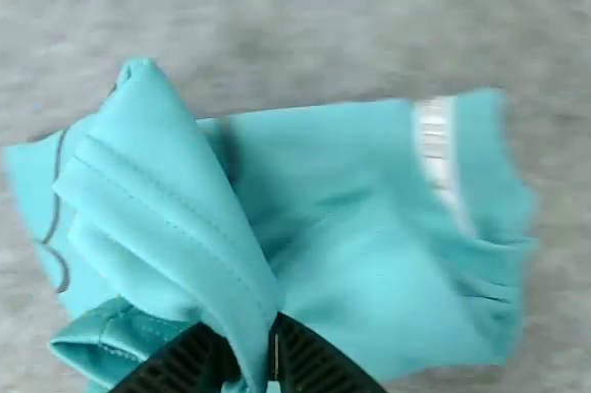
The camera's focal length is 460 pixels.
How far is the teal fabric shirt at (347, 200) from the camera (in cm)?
17.8
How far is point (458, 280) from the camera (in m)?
0.177
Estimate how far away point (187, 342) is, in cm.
10.9
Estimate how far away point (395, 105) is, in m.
0.168
